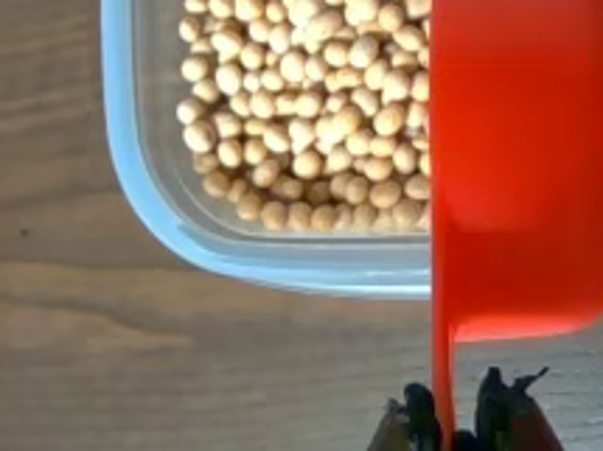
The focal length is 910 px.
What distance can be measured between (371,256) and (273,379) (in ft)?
0.341

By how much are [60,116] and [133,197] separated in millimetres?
116

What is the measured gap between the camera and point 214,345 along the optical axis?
299 mm

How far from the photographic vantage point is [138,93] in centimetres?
22.5

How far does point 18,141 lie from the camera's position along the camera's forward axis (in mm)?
336

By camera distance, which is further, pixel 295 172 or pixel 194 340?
pixel 194 340

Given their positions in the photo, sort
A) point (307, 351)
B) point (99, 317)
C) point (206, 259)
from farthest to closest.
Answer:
point (99, 317), point (307, 351), point (206, 259)

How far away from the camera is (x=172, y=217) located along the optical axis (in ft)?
0.713

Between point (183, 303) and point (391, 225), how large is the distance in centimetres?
12.0

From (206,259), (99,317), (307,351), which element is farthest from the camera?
(99,317)

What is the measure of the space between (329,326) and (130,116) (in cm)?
9.3

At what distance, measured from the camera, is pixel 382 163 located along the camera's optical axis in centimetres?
20.7

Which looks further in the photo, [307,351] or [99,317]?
[99,317]

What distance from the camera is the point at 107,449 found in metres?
0.320

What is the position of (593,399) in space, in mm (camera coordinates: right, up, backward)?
(79, -47, -241)

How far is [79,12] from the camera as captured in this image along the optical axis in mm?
322

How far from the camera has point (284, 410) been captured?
28.7cm

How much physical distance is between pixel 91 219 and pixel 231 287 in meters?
0.059

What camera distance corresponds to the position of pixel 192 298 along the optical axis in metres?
0.303

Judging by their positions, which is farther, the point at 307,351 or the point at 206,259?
the point at 307,351

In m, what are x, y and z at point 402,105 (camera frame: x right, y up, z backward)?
(0.023, 0.027, -0.205)

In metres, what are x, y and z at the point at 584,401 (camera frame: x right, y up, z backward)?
(0.077, -0.048, -0.242)

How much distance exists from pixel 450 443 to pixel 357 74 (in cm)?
13.3
